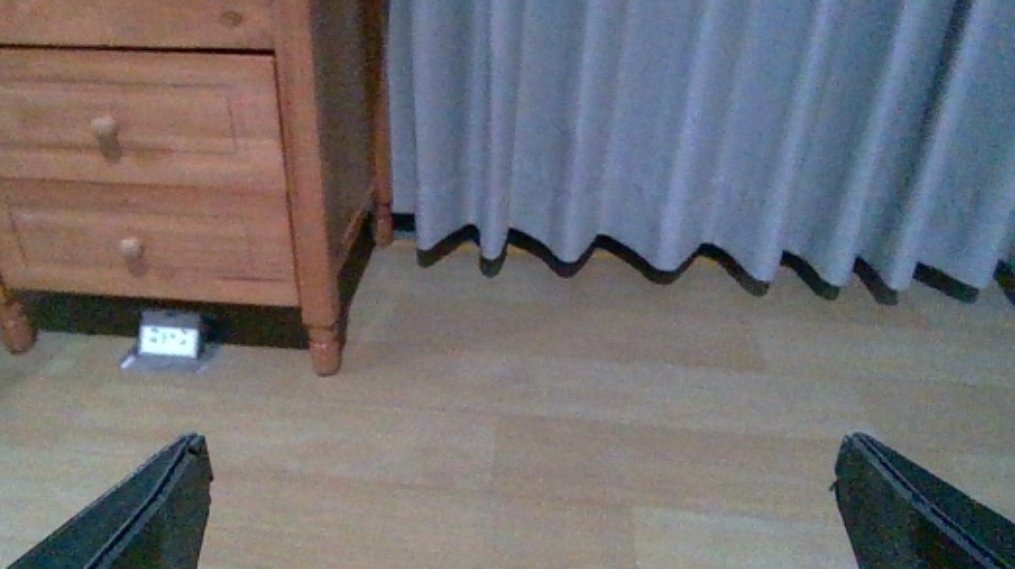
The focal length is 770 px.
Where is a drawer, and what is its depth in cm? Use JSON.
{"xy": [53, 115], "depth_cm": 81.1}
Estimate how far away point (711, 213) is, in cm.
114.0
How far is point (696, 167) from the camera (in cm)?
109.3
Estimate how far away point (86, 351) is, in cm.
99.6
